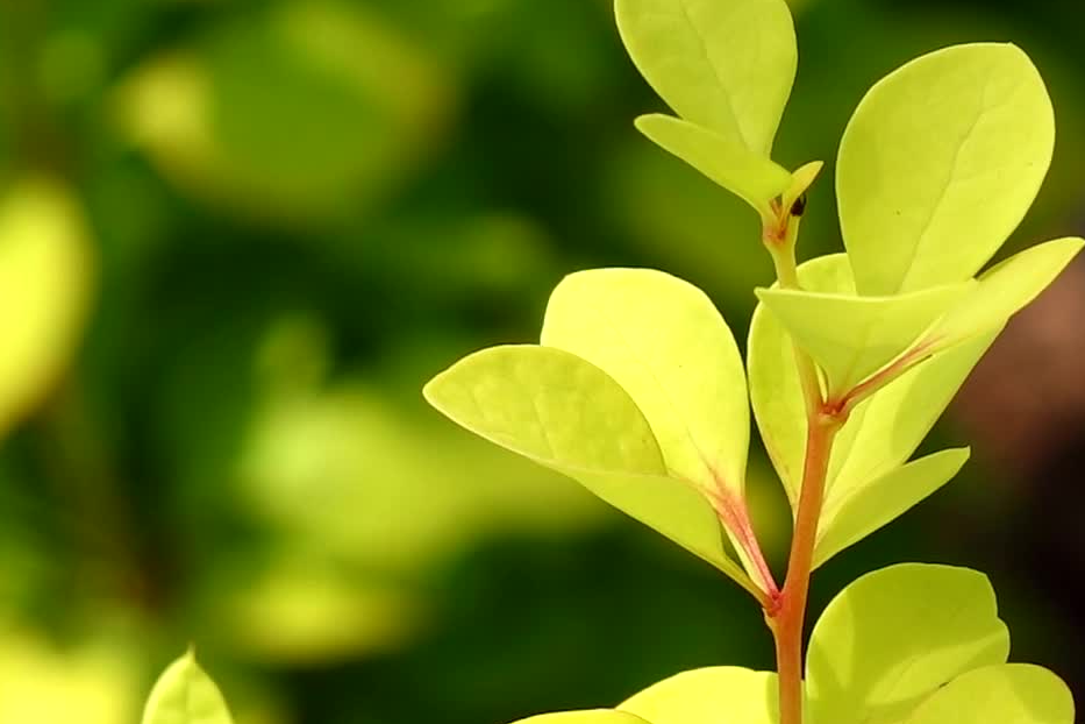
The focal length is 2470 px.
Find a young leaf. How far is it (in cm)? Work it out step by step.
Location: (579, 435)
Edges: (459, 361), (749, 582)
Size in the image = sqrt((749 - 459)**2 + (582 - 361)**2) = 365 px
Physical size ~ 2.3 cm
Distance = focal length * physical size / size in the image = 2470 * 2.3 / 365 = 15.6 cm
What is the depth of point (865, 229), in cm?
15.6
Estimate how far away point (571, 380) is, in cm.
15.8
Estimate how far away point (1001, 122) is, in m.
0.154
